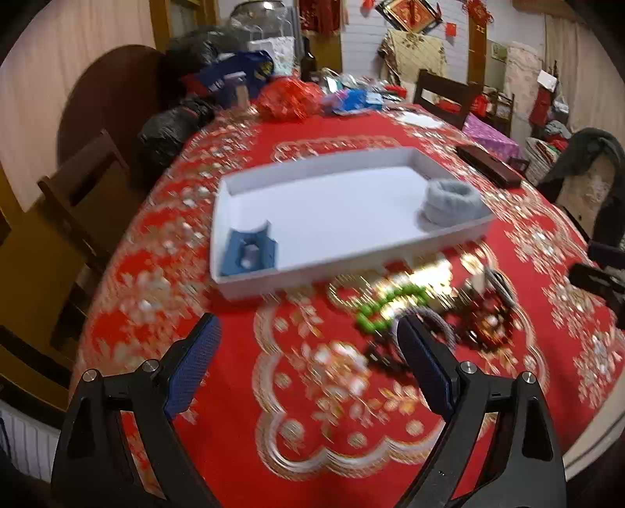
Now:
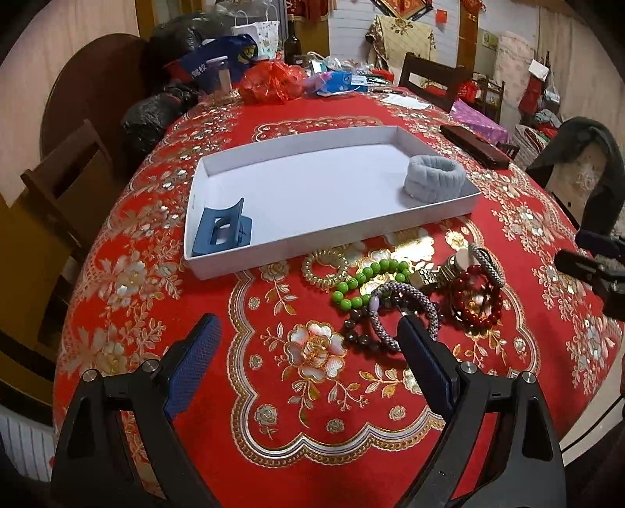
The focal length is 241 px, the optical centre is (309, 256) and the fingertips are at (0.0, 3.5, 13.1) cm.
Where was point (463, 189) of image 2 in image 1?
[478, 212]
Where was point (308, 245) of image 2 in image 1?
[331, 268]
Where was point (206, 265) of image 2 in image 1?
[233, 286]
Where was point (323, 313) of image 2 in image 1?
[347, 335]
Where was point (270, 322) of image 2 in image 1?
[297, 343]
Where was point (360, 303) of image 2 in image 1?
[382, 326]
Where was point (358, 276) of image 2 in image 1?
[380, 300]
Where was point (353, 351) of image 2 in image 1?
[375, 371]
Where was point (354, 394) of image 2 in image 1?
[375, 411]
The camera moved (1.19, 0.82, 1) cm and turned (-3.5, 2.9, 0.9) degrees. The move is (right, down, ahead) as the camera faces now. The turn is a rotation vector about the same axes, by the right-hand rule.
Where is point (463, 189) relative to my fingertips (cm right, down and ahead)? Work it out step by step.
Match in image 1: (478, 212)
Lens distortion: too large to triangulate
Estimated depth ≈ 25.9 cm
Right of the camera ≈ 20.2 cm
Down from the camera ≈ -8.7 cm
From the fingertips = (right, down, depth) − fingertips = (20.2, -8.7, 25.9) − (0.0, 3.5, 13.1) = (20.2, -12.2, 12.8) cm
If I closed now, would that point be between the fingertips? no
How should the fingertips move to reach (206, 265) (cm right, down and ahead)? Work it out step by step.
Match in image 1: (233, 286)
Lens distortion: too large to triangulate
Estimated depth ≈ 20.0 cm
Right of the camera ≈ -9.1 cm
Down from the camera ≈ 0.8 cm
From the fingertips = (right, down, depth) − fingertips = (-9.1, 0.8, 20.0) − (0.0, 3.5, 13.1) = (-9.1, -2.7, 6.9) cm
If I closed now, would that point be between the fingertips? no
